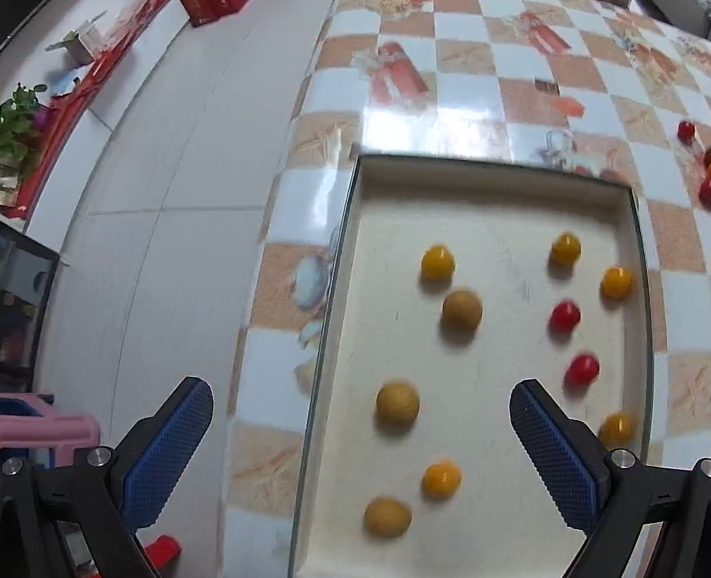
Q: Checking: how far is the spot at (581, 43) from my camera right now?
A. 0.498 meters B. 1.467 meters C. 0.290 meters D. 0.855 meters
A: C
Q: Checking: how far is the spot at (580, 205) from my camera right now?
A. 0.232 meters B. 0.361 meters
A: A
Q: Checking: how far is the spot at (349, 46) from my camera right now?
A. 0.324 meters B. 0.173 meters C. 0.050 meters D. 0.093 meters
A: A
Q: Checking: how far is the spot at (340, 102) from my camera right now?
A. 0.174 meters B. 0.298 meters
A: B
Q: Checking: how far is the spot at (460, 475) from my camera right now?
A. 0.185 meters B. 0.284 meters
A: A
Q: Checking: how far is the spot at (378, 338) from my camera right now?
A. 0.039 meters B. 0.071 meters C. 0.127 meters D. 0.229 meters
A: D
